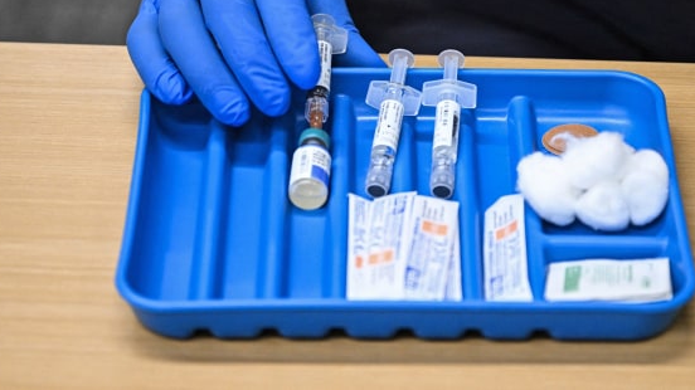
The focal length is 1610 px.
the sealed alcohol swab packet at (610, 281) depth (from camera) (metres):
0.70
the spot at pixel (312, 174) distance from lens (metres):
0.74
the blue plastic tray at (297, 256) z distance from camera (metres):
0.73
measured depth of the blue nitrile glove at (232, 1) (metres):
0.81
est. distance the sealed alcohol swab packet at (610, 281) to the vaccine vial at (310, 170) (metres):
0.14
